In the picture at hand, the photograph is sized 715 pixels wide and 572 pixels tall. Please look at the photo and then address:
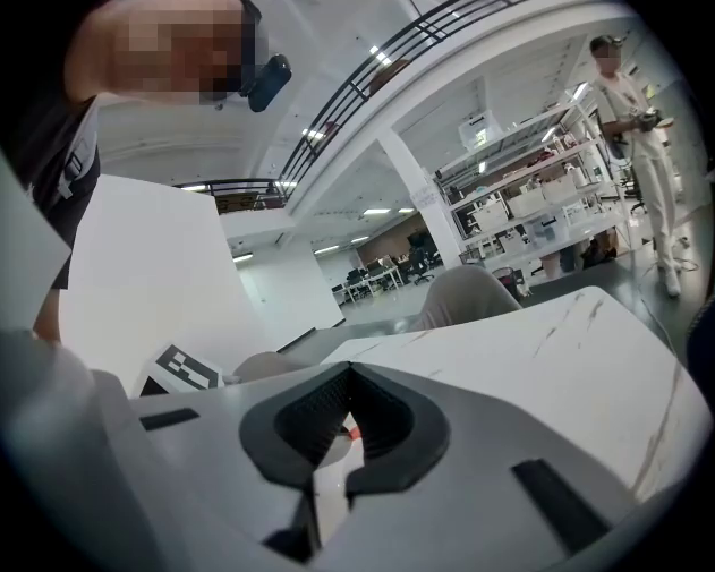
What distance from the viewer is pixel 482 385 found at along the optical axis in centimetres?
18.0

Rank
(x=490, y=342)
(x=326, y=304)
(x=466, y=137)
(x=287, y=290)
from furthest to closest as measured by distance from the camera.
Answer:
(x=326, y=304)
(x=287, y=290)
(x=466, y=137)
(x=490, y=342)

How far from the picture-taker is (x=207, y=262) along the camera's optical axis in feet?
3.158

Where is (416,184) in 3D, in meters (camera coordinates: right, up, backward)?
(0.668, 1.146, -1.700)

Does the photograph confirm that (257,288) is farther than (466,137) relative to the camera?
Yes

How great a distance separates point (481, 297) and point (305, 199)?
10.442ft

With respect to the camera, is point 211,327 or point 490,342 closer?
point 490,342

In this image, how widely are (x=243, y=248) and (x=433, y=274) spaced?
18.403 feet

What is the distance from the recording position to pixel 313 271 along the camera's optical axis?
4.899 metres

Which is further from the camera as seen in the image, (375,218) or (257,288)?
(375,218)

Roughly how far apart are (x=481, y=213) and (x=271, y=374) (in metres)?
2.229

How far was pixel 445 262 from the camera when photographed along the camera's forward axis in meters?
1.806

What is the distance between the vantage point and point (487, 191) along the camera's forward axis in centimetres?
137.6

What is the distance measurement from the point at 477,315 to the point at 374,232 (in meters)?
5.884

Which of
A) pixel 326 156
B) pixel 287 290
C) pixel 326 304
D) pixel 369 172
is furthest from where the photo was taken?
pixel 326 304

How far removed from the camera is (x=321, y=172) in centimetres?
240.3

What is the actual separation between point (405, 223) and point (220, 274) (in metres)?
5.918

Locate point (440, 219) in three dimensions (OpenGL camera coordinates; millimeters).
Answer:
(905, 726, -1692)

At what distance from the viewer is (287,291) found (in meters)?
4.201

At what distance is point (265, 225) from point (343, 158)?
6.122 feet

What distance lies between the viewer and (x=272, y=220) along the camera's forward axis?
3.007 meters

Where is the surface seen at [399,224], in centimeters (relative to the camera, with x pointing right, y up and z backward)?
(153.1, 222.5, -592.5)

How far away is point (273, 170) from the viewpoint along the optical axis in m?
4.296
